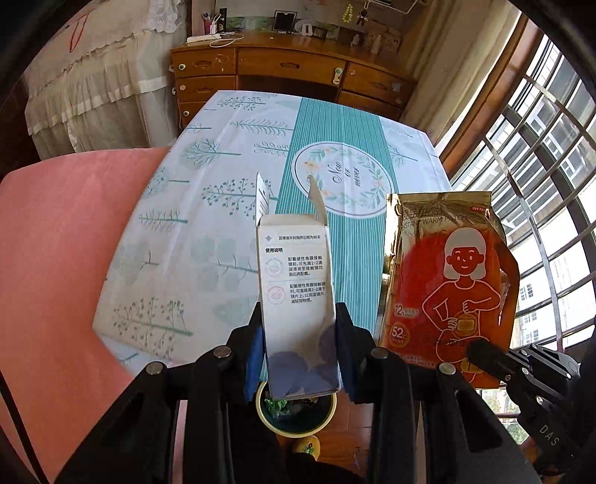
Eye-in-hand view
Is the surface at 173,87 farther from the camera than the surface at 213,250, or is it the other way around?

surface at 173,87

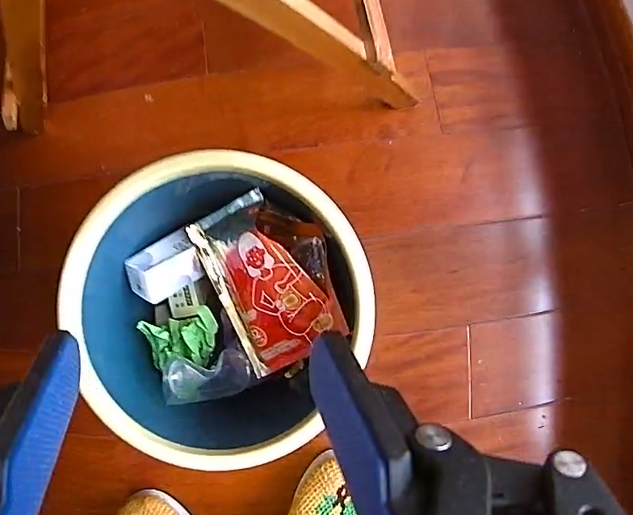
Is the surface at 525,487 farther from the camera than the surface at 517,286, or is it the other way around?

surface at 517,286

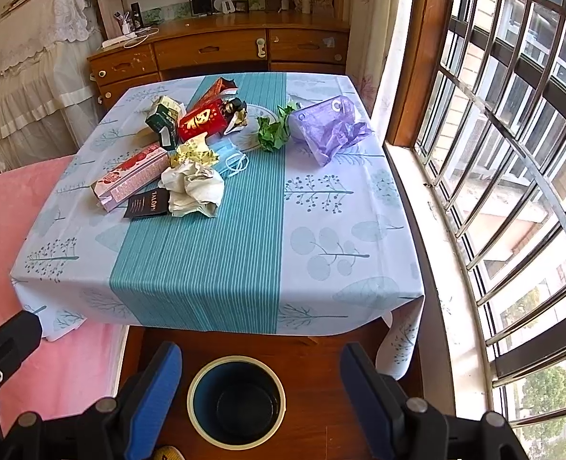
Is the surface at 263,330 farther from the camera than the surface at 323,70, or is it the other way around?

surface at 323,70

